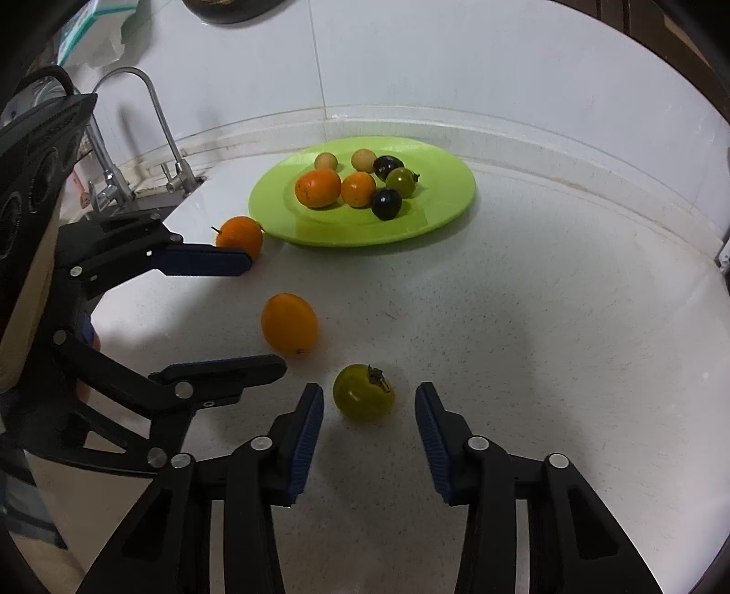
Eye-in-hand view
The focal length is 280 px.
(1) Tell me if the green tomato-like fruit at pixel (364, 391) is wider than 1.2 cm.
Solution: Yep
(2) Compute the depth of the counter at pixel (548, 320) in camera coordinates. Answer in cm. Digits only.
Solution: 16
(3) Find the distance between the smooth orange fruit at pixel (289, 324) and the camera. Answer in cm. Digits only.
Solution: 14
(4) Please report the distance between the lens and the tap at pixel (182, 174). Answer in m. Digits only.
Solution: 0.32
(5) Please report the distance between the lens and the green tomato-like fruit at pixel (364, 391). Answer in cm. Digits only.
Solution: 12
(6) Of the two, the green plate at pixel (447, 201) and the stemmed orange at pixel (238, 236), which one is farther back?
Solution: green plate
